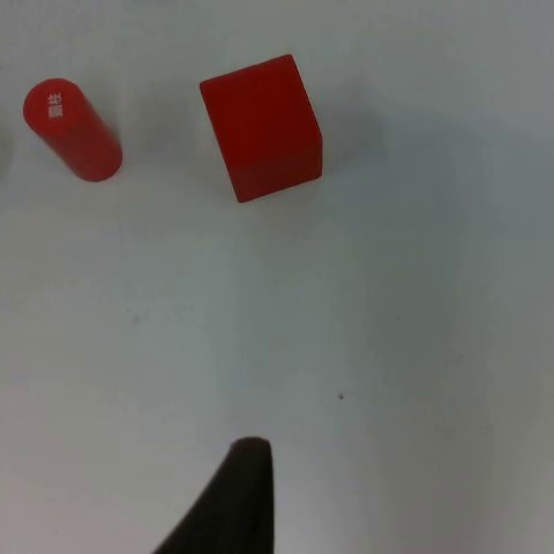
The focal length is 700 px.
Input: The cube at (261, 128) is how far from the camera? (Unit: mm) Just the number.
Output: 336
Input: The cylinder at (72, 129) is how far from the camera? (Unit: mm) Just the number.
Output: 332
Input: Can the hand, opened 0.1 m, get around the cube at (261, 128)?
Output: Yes.
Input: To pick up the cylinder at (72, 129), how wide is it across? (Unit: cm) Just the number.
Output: 2.8
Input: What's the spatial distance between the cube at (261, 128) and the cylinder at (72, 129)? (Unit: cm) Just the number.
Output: 8.8
